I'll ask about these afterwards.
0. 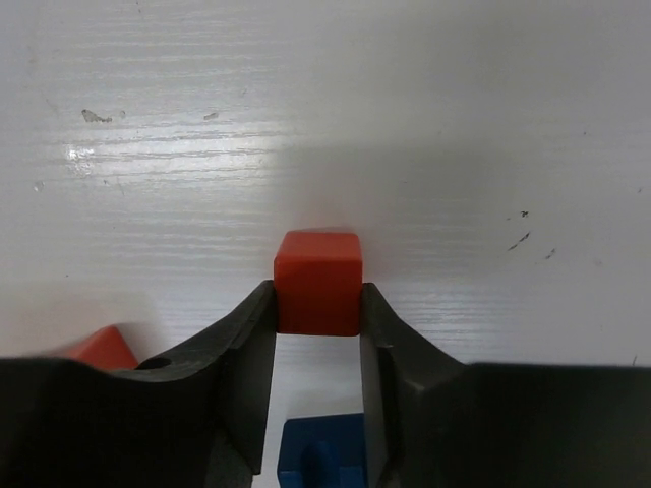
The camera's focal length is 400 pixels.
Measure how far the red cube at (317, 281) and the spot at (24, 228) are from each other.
12.3 cm.

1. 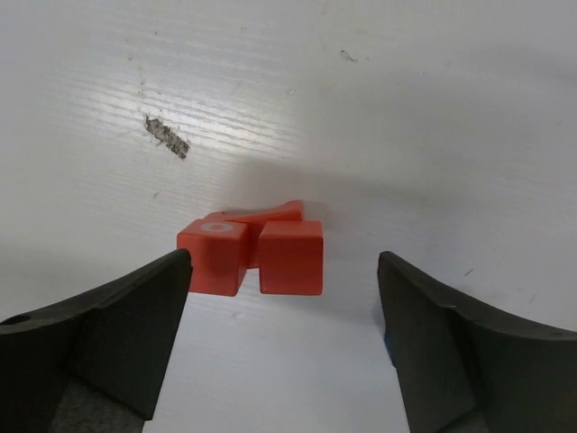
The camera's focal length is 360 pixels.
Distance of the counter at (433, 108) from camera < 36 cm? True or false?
True.

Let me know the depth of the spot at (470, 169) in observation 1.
21.0 cm.

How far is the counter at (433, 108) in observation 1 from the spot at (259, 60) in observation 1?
10.3 cm.

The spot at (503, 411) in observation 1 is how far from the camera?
6.3 cm.

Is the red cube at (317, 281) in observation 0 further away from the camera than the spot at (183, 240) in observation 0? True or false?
False.

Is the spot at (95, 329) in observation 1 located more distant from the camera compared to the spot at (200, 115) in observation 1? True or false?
False.

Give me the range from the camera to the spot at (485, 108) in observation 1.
20.2 cm.

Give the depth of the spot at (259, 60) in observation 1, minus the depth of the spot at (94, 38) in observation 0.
6.1 cm.

